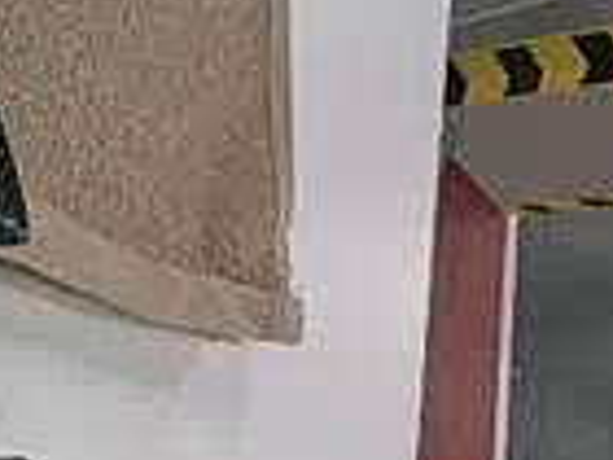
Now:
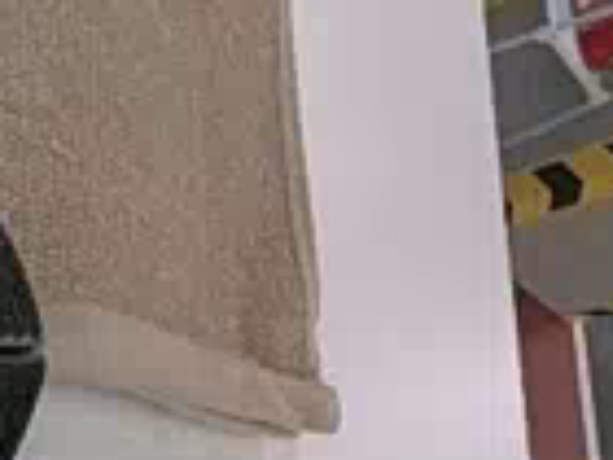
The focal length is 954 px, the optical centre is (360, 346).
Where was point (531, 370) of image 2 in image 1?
[459, 255]
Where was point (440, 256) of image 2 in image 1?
[366, 137]
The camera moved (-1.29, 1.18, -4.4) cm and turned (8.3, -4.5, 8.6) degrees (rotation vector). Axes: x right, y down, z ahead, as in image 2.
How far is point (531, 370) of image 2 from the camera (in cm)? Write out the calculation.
In image 1: (459, 255)
Lens distortion: small
With the camera's turn undone = (459, 255) rotated by (-8.3, 4.5, -8.6) degrees = (530, 373)
Disparity in y = 373 - 370 = 3 px, too small to triangulate
Depth by eye ≈ 284.3 cm
